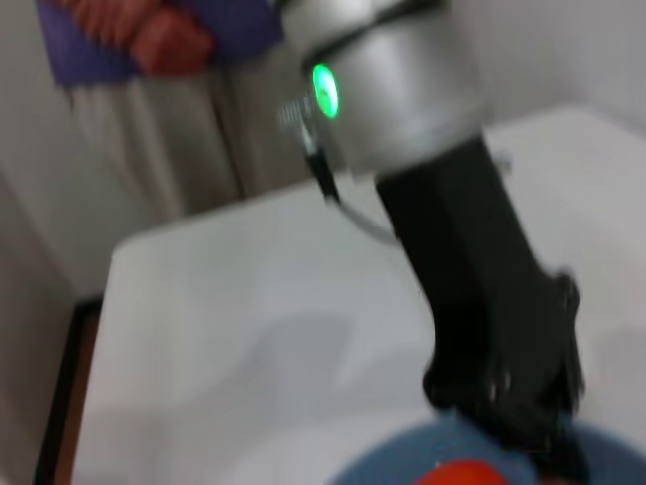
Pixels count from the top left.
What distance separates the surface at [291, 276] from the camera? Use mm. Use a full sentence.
The surface at [291, 276] sits 570 mm from the camera.

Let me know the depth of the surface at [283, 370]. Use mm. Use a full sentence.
In camera coordinates, the surface at [283, 370] has a depth of 463 mm.

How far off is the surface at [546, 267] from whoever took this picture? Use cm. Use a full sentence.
The range from the camera to the surface at [546, 267] is 49.3 cm.

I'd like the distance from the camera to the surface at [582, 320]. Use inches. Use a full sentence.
From the viewpoint of this photo, the surface at [582, 320] is 17.0 in away.

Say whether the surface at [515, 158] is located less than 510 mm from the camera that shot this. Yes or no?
no

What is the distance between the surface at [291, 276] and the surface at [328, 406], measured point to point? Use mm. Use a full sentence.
Going straight from the surface at [291, 276] to the surface at [328, 406] covers 174 mm.

